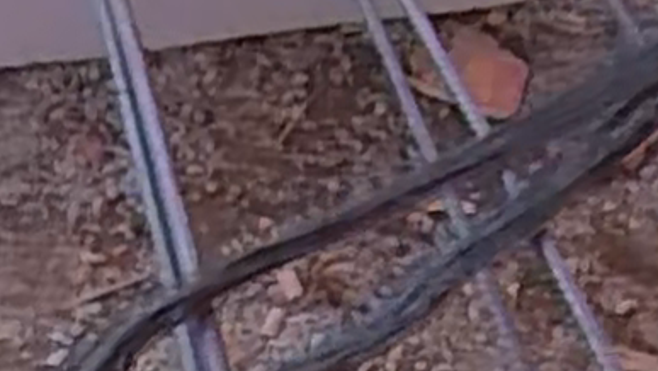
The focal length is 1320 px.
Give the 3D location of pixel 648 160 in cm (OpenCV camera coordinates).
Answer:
(24.3, -1.8, 103.0)

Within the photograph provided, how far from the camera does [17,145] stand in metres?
0.944

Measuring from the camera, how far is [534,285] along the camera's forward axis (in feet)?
3.118

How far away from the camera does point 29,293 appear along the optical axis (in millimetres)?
866

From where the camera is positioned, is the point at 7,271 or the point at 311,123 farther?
the point at 311,123

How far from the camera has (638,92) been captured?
26.33 inches

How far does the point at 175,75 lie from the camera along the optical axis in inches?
39.71

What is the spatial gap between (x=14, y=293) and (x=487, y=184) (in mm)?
364

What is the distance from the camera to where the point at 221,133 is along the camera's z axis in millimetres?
988

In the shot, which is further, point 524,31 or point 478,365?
point 524,31

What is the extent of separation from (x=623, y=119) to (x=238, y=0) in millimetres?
395

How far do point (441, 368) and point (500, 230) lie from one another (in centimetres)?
29.2

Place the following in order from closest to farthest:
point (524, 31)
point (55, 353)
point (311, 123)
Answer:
point (55, 353), point (311, 123), point (524, 31)

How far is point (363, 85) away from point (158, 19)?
16.9 centimetres

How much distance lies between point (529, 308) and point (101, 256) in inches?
11.85

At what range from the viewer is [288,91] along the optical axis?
103.0 cm

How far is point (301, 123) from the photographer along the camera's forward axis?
3.329 ft

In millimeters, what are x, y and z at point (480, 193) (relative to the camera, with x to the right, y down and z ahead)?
(74, 4, 652)

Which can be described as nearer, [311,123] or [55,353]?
[55,353]

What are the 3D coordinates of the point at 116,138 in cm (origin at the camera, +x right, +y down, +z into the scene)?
(-15.4, -3.4, 95.2)

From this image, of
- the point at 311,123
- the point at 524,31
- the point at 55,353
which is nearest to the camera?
the point at 55,353

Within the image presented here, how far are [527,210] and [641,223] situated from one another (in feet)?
1.341

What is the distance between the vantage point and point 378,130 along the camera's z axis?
3.338ft
